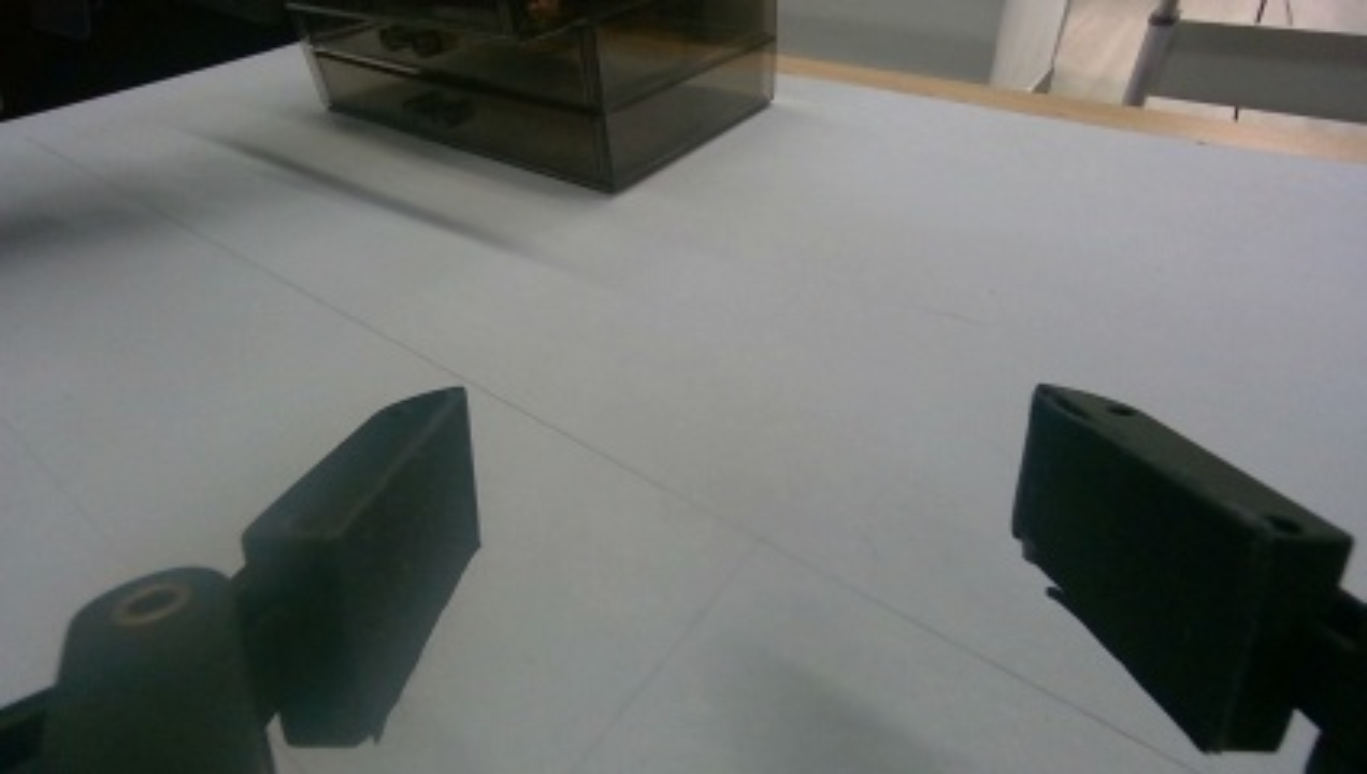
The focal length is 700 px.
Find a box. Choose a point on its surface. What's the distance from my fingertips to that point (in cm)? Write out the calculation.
Where the fingertips would meet: pixel (738, 427), depth ~ 11.2 cm
Box: pixel (549, 66), depth ~ 28.2 cm
Ahead = object depth - fingertip depth = 28.2 - 11.2 = 17.0 cm
Right of the fingertips ~ -6.3 cm
Down from the fingertips ~ -13.6 cm
Distance = sqrt(ahead**2 + right**2 + down**2) = sqrt(17.0**2 + (-6.3)**2 + (-13.6)**2) = 22.7 cm
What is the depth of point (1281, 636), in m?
0.065
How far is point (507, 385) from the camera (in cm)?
21.3
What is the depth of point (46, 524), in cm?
17.9
